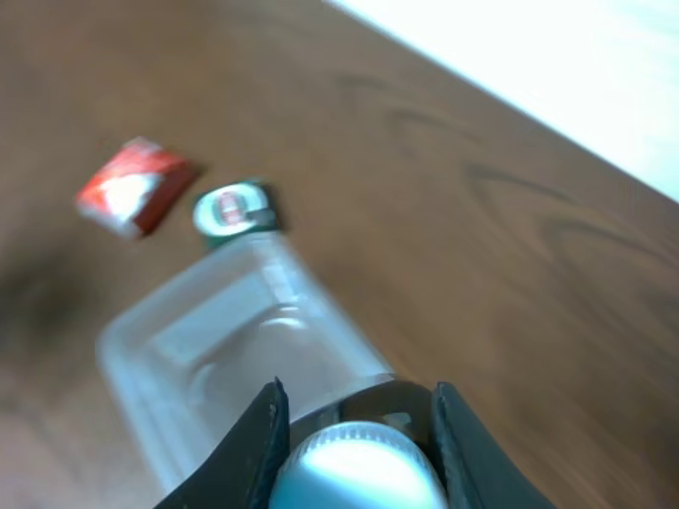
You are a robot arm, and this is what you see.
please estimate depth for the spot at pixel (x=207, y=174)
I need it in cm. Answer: 49.2
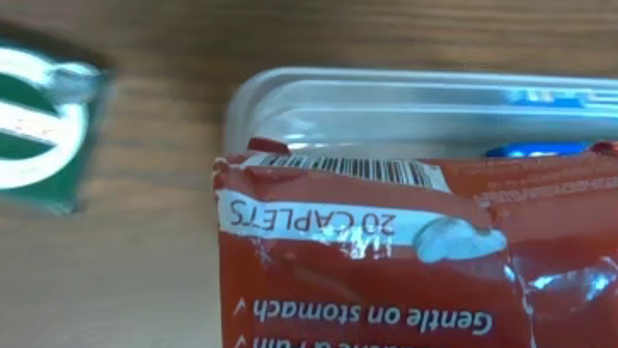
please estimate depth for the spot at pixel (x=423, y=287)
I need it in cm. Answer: 6.7
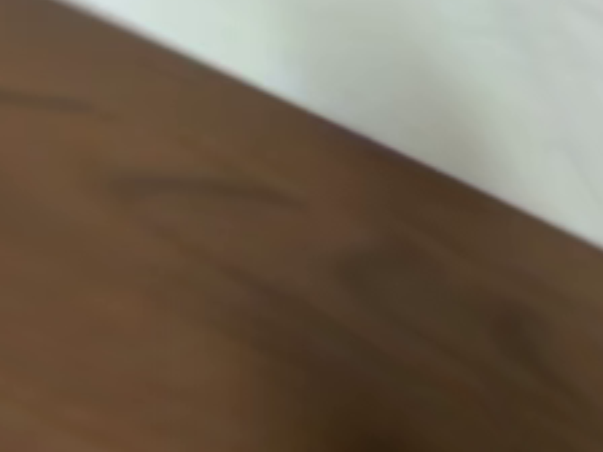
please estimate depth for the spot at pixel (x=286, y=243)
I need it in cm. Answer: 47.5
